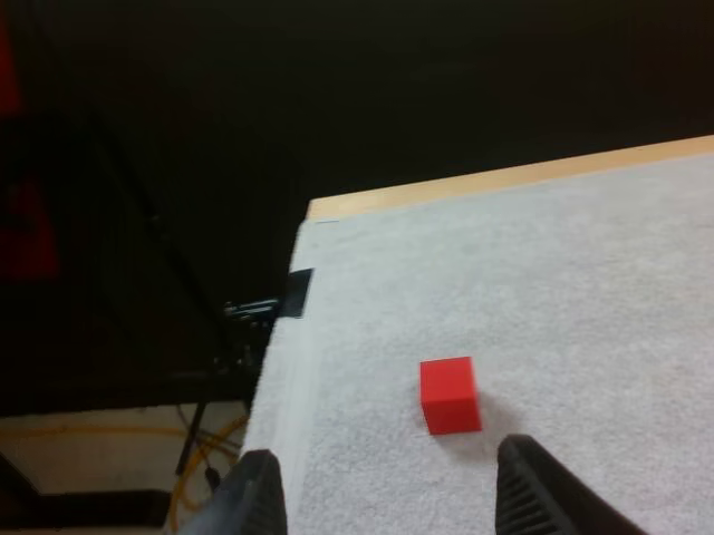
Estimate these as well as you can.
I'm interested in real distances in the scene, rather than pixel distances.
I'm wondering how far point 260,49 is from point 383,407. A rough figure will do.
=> ~27 inches
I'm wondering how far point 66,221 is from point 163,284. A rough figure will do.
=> ~8 inches
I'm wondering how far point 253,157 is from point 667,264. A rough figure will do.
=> ~29 inches
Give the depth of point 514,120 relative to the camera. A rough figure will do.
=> ~40 inches
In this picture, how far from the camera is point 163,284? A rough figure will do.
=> ~54 inches
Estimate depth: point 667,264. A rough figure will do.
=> ~22 inches
